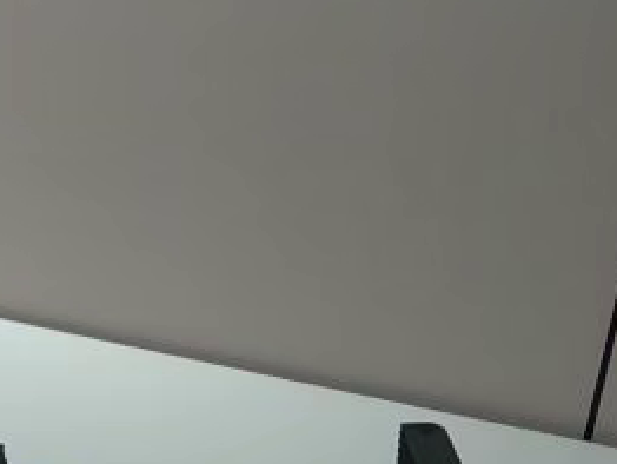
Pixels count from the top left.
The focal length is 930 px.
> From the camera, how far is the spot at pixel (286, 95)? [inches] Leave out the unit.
21.8
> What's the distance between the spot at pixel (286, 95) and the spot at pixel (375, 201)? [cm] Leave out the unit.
8.3
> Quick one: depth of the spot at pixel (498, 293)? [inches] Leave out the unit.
22.3
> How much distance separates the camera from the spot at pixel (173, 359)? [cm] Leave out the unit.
62.3
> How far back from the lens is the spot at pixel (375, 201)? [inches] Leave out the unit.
22.2
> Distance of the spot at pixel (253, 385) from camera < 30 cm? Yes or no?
No.
